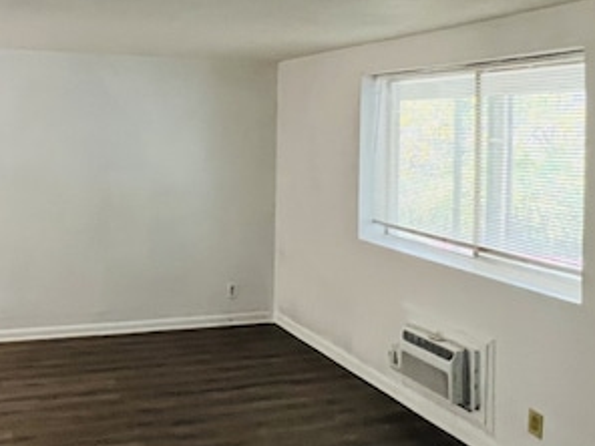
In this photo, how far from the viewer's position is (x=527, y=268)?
3.59 m

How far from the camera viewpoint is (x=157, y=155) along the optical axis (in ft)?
16.8

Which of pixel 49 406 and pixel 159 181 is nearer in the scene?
pixel 49 406

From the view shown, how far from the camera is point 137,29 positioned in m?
3.54

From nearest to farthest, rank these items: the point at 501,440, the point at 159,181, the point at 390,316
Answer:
the point at 501,440 < the point at 390,316 < the point at 159,181

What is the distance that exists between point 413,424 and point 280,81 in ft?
9.21

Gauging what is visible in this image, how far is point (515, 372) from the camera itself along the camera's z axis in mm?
3508

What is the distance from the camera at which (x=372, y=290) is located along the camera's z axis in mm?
4483

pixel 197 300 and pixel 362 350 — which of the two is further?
pixel 197 300

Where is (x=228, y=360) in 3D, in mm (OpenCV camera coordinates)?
(-515, 948, 4769)

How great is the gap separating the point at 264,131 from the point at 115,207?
4.60 feet

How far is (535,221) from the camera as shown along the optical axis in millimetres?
3491

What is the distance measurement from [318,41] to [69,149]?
208cm

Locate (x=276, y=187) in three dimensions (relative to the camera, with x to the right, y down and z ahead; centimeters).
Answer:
(-20, -31, 563)

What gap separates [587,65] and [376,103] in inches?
66.2

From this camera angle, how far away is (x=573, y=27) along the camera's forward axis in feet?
9.88

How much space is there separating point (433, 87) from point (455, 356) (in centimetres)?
155

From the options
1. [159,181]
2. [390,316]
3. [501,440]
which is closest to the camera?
[501,440]

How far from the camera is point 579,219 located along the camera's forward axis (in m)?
3.24

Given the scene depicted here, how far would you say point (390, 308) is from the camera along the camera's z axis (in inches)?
170

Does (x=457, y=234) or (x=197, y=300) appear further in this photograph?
(x=197, y=300)

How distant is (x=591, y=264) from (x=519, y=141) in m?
0.74

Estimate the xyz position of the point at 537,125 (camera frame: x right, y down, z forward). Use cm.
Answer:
(113, -49, 341)
